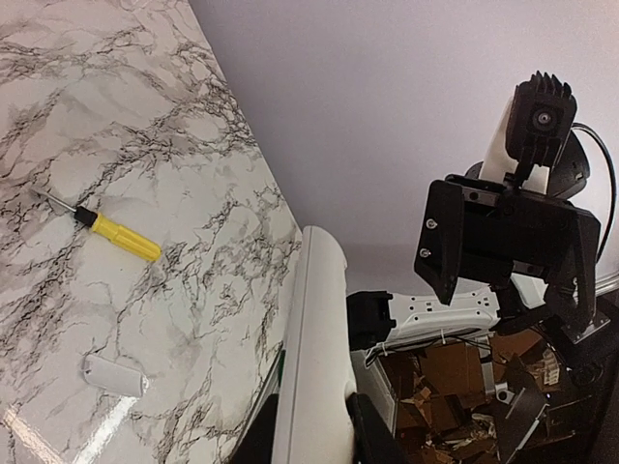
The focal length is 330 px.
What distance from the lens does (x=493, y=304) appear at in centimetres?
48.1

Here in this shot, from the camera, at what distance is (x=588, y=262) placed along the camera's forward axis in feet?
0.452

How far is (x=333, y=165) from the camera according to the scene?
0.639 meters

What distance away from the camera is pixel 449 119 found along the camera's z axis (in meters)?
0.545

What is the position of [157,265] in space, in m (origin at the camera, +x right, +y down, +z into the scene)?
(-0.167, 0.028, 0.316)

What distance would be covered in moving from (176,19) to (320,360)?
60.5 cm

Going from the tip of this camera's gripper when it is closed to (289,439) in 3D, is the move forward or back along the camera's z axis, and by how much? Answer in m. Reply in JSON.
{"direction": "back", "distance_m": 0.032}

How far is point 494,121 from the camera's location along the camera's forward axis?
522 mm

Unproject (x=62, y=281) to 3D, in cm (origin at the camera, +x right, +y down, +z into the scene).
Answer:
(-20.9, 3.6, 21.3)

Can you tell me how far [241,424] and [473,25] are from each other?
2.370 ft

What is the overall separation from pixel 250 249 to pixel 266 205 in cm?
11.5

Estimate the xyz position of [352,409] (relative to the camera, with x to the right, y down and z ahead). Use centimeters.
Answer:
(1.0, 4.7, 8.1)

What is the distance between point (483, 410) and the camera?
2454 mm

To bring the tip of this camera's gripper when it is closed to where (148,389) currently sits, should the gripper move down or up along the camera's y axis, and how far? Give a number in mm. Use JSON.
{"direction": "down", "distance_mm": 88}

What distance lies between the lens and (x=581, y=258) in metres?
0.141

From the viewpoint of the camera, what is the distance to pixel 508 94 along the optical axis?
1.614ft

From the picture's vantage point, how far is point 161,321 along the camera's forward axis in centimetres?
29.8

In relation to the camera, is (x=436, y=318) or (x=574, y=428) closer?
(x=436, y=318)

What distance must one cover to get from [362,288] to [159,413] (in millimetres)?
562

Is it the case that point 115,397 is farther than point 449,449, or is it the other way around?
point 449,449

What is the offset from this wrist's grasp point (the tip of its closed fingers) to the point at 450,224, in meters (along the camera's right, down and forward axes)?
(0.072, -0.061, 0.075)

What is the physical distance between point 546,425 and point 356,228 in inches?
167.64

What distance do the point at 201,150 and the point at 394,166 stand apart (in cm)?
36.0

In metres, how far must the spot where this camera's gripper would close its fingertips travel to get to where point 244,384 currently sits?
0.324

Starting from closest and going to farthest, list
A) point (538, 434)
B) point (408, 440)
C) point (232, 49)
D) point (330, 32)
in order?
point (330, 32) → point (232, 49) → point (408, 440) → point (538, 434)

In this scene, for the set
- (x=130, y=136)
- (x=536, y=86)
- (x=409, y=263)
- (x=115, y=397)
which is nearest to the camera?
(x=536, y=86)
